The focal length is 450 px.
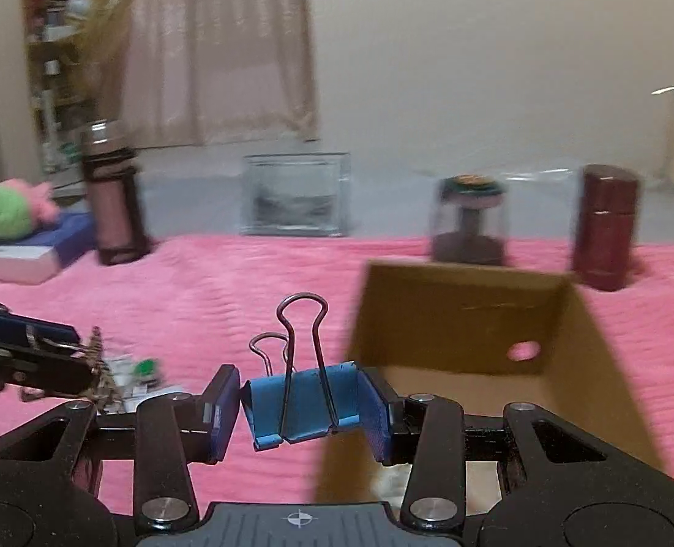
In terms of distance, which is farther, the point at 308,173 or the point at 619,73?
the point at 619,73

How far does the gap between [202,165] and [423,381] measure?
1.50 metres

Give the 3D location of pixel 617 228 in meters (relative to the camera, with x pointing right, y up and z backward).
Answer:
(0.448, 0.069, -0.628)

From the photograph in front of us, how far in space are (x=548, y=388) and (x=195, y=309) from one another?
1.619ft

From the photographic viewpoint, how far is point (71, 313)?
65.7 centimetres

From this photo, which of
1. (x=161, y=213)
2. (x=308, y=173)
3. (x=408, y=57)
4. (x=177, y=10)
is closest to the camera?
(x=308, y=173)

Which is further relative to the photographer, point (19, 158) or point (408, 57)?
point (19, 158)

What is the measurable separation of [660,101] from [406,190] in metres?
0.99

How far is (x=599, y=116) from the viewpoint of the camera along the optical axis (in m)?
1.26

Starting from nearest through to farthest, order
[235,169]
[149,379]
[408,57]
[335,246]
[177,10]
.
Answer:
1. [149,379]
2. [335,246]
3. [408,57]
4. [235,169]
5. [177,10]

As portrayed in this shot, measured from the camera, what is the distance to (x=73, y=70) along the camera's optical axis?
1.75m

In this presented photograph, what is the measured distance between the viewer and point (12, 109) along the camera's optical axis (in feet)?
5.27

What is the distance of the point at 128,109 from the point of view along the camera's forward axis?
217.5 cm

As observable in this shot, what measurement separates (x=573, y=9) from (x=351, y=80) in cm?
77.9

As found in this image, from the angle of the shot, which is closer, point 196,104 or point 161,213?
point 161,213

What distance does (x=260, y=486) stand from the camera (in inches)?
14.56

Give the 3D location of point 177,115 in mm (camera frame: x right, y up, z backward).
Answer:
(-813, 819, -2171)

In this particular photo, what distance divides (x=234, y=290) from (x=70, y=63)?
1713 mm

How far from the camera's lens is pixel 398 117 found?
4.466 ft

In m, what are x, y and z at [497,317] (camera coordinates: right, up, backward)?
(0.165, -0.045, -0.450)

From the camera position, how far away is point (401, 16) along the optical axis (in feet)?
4.04

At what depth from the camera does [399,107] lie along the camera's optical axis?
4.423 ft

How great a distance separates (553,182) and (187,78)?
5.876 ft
